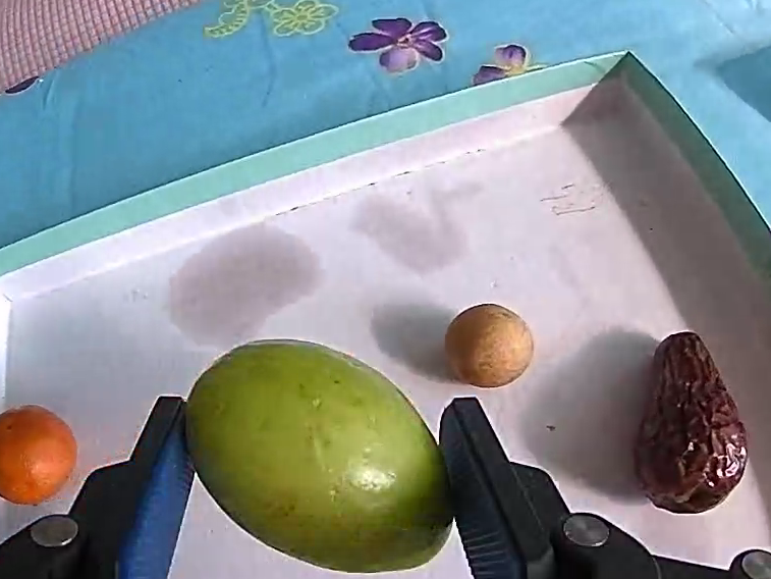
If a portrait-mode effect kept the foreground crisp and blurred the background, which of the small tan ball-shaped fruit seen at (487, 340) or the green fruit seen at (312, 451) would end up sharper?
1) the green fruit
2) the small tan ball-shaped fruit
1

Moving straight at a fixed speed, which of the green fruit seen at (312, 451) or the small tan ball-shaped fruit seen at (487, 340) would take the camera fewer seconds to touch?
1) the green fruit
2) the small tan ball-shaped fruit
1

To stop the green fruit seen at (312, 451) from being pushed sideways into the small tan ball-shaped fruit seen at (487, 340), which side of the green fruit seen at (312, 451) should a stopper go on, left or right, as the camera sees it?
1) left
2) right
2

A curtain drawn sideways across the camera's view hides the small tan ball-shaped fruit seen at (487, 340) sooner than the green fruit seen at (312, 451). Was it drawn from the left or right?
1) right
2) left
1

